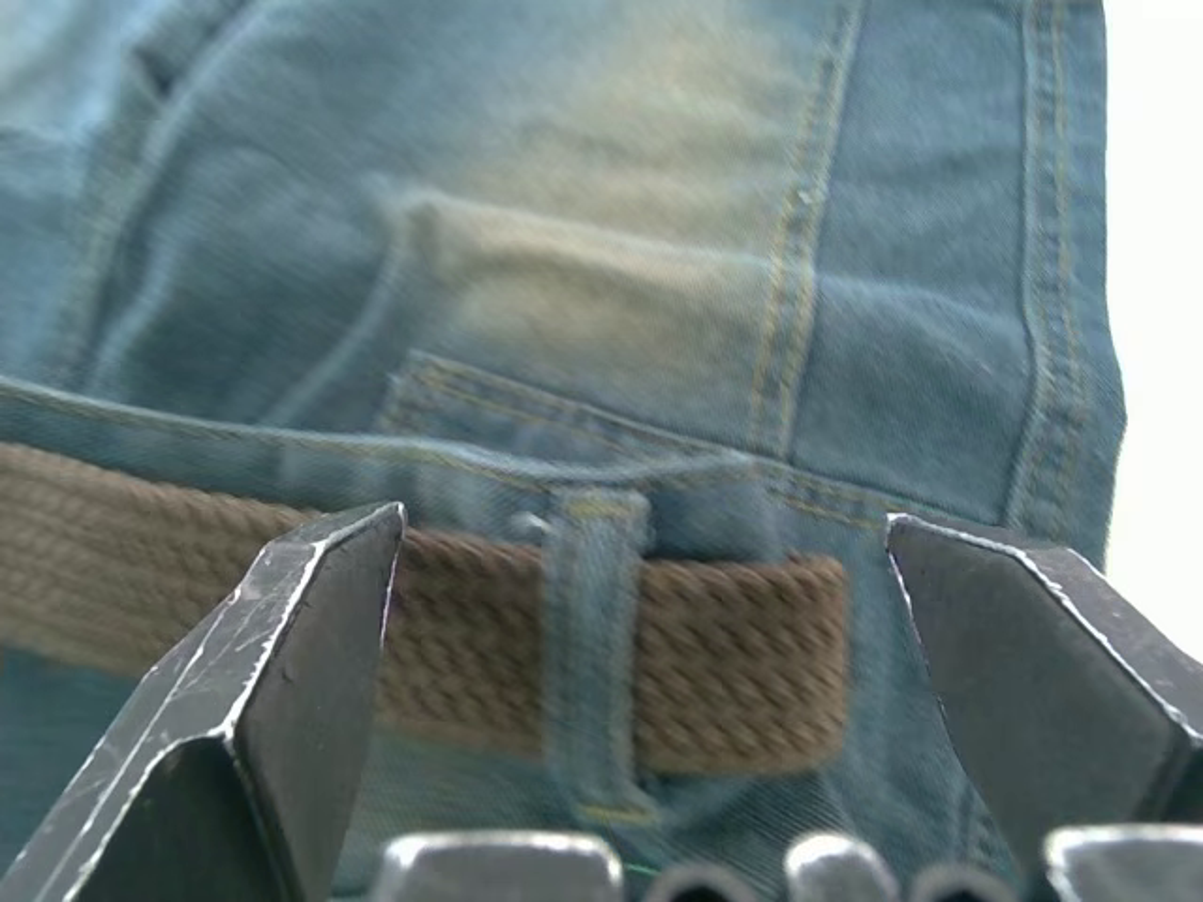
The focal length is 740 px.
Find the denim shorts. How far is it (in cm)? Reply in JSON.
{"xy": [734, 271], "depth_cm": 19.5}
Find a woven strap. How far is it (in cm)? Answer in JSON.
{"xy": [115, 559], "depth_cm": 12.5}
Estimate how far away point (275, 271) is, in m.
0.18
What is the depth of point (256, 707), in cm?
6.1
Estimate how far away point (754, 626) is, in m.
0.11
